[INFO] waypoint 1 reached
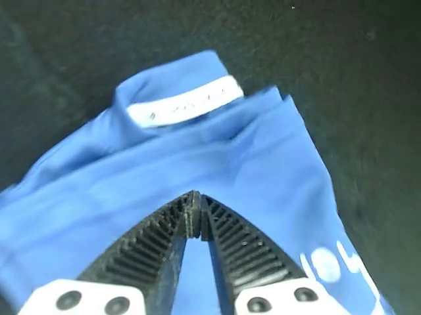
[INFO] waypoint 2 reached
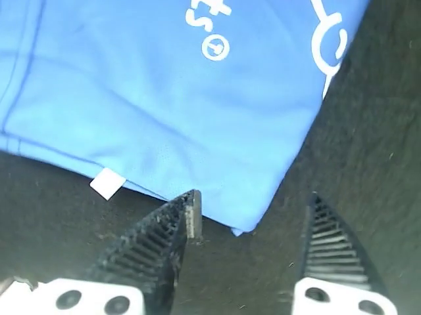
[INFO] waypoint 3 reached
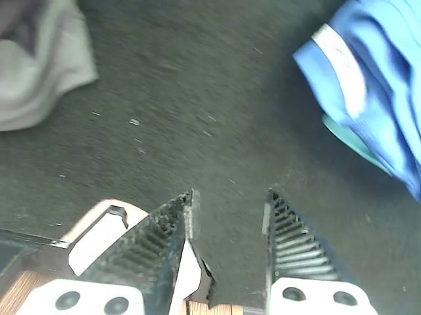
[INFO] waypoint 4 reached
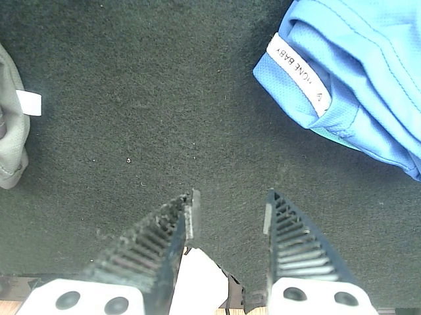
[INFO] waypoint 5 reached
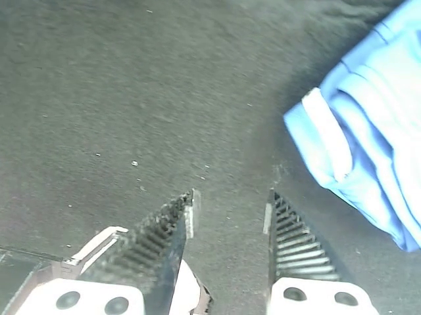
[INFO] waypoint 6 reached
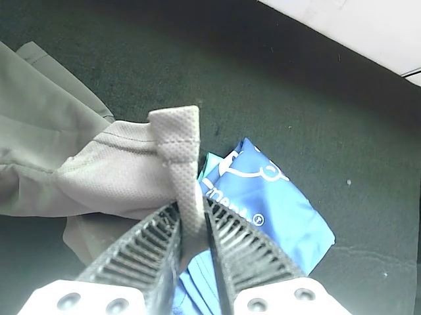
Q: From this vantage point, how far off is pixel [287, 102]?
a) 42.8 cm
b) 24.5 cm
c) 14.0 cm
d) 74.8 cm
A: a
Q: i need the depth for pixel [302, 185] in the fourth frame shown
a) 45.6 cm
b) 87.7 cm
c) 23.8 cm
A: c
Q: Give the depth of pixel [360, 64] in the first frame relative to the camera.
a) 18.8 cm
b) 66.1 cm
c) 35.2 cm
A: a
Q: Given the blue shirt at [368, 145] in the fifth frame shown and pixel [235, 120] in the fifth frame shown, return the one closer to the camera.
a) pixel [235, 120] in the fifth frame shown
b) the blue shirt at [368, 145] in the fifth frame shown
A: b
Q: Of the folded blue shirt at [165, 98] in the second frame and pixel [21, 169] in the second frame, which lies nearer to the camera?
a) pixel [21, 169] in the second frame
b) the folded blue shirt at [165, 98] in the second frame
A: b
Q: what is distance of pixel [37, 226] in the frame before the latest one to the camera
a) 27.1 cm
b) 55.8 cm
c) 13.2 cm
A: a
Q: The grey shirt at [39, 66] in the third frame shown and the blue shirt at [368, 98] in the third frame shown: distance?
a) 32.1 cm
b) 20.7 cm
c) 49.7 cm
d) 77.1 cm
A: b
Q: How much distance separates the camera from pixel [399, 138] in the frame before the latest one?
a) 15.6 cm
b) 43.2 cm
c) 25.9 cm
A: a
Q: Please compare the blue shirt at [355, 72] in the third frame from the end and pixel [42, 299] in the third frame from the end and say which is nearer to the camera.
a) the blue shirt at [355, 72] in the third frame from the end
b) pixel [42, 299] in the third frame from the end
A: b
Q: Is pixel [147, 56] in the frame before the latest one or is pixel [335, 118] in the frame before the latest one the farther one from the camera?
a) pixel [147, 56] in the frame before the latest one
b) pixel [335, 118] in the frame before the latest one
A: a
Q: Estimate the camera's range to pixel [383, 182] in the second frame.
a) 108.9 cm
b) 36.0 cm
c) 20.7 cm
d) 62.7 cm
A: c
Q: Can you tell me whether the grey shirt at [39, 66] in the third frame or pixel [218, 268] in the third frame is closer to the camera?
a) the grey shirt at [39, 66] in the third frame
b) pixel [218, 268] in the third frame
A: a
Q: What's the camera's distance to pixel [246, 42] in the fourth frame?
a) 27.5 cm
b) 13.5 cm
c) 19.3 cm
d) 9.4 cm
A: c
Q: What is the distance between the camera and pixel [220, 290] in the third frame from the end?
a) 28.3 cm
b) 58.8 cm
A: a
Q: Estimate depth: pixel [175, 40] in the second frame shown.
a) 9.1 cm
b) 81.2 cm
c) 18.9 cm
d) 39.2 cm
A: c
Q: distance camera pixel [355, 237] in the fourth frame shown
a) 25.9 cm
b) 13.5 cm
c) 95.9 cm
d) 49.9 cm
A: a
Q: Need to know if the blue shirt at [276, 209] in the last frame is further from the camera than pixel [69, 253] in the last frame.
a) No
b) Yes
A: b
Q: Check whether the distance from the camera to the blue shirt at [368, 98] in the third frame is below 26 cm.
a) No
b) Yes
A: b
